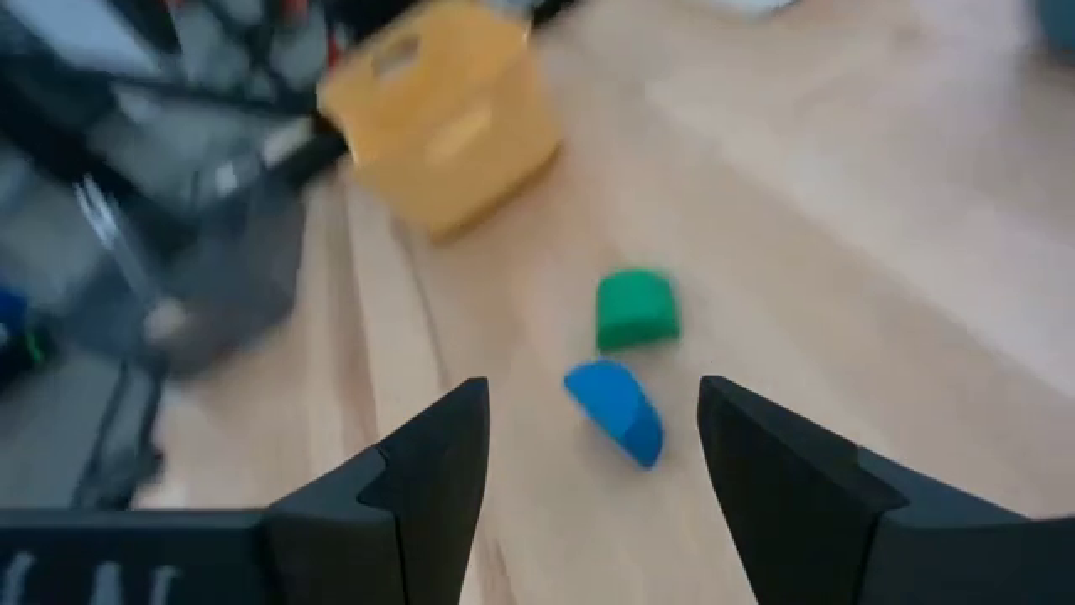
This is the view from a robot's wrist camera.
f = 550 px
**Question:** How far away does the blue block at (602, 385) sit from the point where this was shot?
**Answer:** Approximately 203 mm.

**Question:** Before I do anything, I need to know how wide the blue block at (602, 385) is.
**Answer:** About 20 mm, judging by the image.

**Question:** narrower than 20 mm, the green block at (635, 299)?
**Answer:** no

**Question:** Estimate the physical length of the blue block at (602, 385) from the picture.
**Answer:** I'd put the blue block at (602, 385) at 42 mm.

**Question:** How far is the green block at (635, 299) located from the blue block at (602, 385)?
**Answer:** Around 49 mm, point to point.

